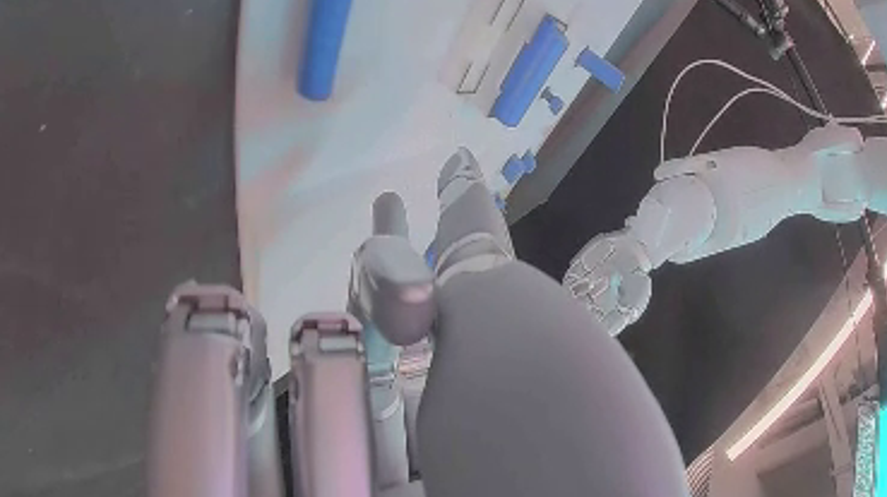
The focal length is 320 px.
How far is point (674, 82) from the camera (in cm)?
58.1
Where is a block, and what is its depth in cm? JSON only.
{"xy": [530, 70], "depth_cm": 17.5}
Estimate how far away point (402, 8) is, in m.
0.12
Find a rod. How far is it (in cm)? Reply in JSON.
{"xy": [330, 3], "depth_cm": 7.9}
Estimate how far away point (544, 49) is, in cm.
16.6
